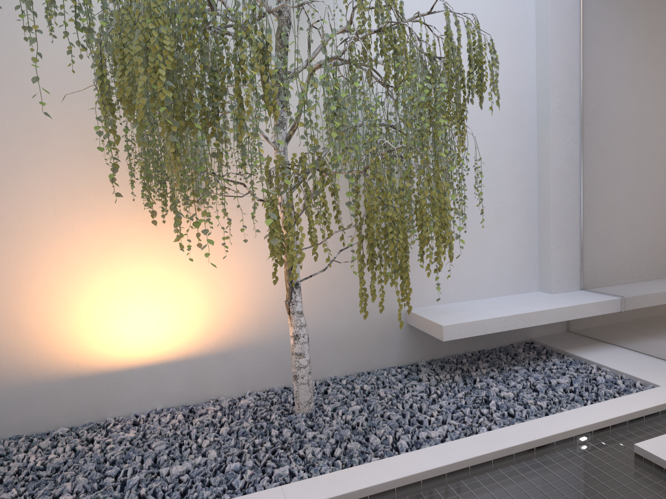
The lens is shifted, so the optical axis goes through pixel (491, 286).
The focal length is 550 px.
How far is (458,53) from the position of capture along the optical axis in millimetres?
2745

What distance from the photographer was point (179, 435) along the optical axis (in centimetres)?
292

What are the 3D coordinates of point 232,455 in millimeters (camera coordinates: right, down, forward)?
(-1222, 821, 2659)

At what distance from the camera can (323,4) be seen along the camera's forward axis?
3.51 m

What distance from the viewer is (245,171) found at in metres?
2.51

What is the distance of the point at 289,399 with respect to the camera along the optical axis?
11.3 feet

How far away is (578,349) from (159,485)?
2792mm

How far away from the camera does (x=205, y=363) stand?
11.3ft

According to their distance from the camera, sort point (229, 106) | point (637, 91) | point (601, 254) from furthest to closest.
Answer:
1. point (601, 254)
2. point (637, 91)
3. point (229, 106)

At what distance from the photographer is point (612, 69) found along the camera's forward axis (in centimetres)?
395

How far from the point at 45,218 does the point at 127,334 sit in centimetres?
76

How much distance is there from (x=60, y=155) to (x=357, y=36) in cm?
187

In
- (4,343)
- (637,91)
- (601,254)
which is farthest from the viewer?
(601,254)

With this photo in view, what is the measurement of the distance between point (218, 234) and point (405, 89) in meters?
1.73

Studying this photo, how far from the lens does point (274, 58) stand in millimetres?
2126

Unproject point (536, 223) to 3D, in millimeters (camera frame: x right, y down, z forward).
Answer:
(392, -517, 4461)

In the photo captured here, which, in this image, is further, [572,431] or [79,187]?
[79,187]

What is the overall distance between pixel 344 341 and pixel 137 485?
1.60m

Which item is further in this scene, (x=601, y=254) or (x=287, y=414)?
(x=601, y=254)

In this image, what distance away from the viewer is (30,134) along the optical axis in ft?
9.56

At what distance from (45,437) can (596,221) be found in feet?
12.3

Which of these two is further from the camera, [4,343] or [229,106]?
[4,343]

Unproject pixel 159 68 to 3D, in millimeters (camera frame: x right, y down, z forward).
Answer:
(-1131, -742, 1862)
